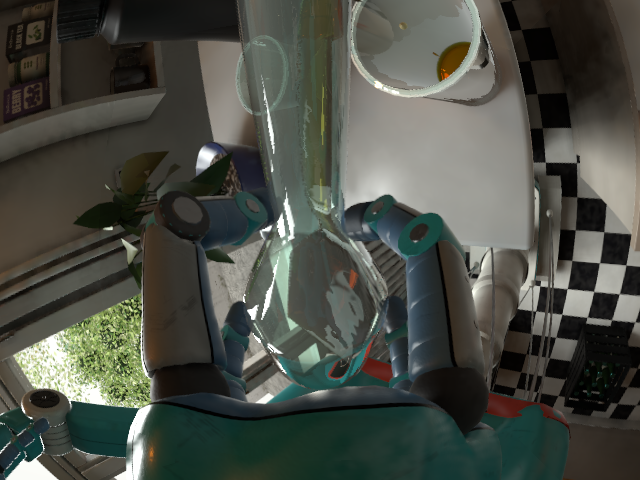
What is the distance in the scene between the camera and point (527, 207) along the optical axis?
0.195m

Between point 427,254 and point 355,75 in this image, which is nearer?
point 427,254

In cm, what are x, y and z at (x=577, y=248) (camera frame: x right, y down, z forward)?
(120.9, 4.0, 92.9)

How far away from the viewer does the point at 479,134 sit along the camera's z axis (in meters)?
0.203

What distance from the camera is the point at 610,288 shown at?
82.6 cm

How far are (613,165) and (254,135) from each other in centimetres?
72.8

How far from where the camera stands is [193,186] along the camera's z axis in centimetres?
27.3

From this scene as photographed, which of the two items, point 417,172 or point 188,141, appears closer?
point 417,172

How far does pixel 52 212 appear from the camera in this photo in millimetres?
453

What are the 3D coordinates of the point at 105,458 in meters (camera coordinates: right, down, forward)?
(-0.658, 0.670, 0.491)

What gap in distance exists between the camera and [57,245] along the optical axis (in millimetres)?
467

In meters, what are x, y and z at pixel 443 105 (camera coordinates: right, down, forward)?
(0.110, -0.120, 0.215)

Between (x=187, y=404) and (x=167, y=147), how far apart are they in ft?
2.619

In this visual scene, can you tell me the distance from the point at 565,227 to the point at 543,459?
1.234m

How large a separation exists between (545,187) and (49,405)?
1569 mm

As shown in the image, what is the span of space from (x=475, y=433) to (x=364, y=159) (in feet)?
0.931

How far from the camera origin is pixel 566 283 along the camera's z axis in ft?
3.296

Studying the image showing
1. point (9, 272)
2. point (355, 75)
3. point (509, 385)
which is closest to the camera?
point (355, 75)

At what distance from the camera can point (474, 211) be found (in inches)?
9.10

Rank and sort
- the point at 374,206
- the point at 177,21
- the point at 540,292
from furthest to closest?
the point at 540,292 > the point at 177,21 > the point at 374,206

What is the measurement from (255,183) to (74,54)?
67.8cm

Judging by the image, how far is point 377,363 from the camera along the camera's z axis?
405 millimetres

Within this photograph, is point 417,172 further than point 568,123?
No
